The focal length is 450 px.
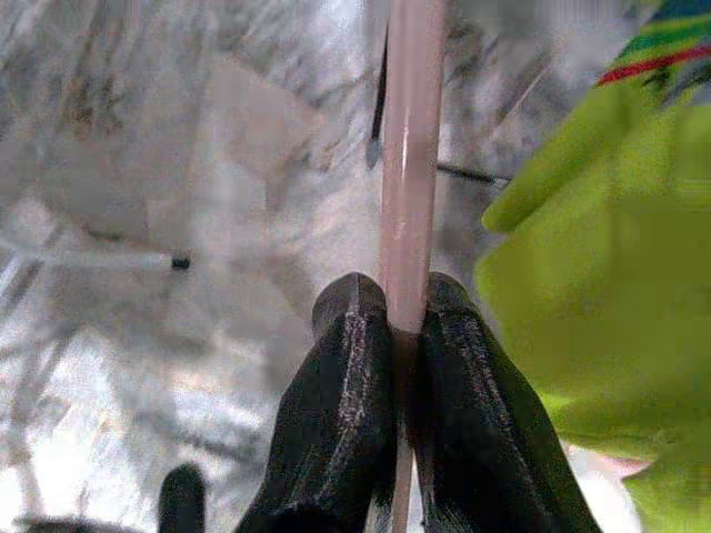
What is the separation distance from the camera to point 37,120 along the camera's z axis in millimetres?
925

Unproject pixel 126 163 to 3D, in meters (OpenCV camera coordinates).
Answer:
(-0.458, -0.195, 0.891)

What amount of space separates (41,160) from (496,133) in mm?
918

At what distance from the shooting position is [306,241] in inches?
32.51

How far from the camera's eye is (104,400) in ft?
2.405

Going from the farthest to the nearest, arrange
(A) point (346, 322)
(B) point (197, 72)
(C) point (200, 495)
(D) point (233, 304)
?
1. (B) point (197, 72)
2. (D) point (233, 304)
3. (C) point (200, 495)
4. (A) point (346, 322)

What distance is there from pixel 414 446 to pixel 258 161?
86.5cm

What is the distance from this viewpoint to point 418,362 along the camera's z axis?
0.071 meters

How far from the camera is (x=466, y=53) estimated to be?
3.234 feet

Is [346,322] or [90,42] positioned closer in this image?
[346,322]

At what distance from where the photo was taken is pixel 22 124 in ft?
3.022

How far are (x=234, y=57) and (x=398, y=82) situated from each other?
1.033m

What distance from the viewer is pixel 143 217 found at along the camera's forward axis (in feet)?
2.798

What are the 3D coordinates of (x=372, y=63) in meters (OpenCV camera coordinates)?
(0.036, -0.428, 0.972)

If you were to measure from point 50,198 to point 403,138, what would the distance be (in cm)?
100.6

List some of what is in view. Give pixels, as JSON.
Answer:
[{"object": "pink hanger", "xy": [408, 167]}]

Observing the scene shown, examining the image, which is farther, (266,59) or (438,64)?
(266,59)

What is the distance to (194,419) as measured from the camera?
2.369ft
